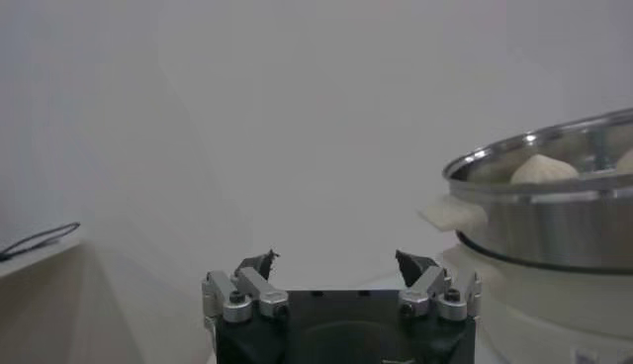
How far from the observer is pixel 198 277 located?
0.663 m

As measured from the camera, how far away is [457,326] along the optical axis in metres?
0.139

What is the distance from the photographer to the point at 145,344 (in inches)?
27.24

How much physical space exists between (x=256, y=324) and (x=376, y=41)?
0.562 metres

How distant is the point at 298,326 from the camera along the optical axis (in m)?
0.142

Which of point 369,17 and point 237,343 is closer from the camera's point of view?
point 237,343

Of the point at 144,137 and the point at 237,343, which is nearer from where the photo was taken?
the point at 237,343

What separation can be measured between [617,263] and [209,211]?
59.1 centimetres

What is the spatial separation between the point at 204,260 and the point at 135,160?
235 millimetres

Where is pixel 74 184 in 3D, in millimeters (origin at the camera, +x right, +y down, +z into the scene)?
(-473, 2, 626)

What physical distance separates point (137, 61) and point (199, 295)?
1.533 feet

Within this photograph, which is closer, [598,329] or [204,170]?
[598,329]

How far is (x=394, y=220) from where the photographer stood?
64.5cm

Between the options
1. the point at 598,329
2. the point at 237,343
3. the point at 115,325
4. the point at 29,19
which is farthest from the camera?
the point at 115,325

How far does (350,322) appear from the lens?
0.468ft

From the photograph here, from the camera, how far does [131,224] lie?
64.2 cm

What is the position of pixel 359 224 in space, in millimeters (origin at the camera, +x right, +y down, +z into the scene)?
(82, 80, 646)

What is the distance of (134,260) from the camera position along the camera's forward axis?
2.151 feet

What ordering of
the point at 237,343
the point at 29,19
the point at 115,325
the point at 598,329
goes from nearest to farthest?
1. the point at 237,343
2. the point at 598,329
3. the point at 29,19
4. the point at 115,325

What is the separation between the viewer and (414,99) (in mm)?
606

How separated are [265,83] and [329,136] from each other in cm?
15.4

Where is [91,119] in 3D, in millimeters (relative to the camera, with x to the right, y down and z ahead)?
(-426, -120, 605)

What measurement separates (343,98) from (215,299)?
0.494 meters
